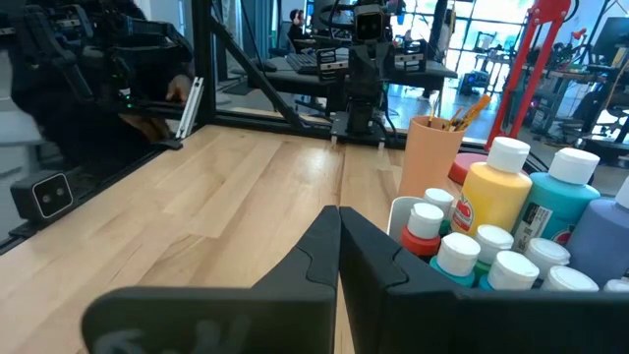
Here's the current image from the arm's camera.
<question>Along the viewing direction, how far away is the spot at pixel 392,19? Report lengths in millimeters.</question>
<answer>~587 mm</answer>
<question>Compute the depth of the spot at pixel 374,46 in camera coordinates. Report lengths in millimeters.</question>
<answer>~534 mm</answer>
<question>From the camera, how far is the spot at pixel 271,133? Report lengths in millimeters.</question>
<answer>~747 mm</answer>
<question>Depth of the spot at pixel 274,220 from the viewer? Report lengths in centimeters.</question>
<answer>~42.3 cm</answer>
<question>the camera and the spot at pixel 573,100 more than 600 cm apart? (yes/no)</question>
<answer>no</answer>
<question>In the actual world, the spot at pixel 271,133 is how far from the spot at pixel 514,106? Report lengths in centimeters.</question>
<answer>~49.1 cm</answer>
